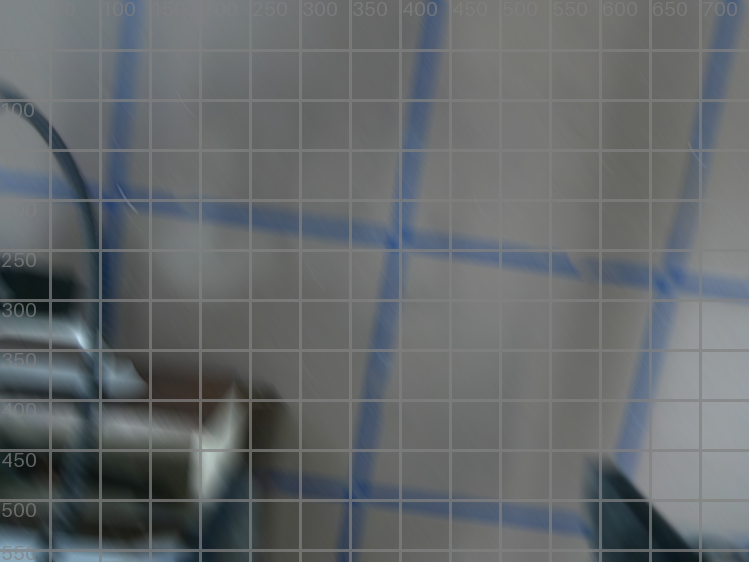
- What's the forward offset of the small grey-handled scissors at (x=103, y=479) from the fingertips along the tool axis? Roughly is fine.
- Approx. 18 cm
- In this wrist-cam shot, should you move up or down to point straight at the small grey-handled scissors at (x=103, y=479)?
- Down
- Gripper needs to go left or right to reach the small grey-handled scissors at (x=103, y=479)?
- Left
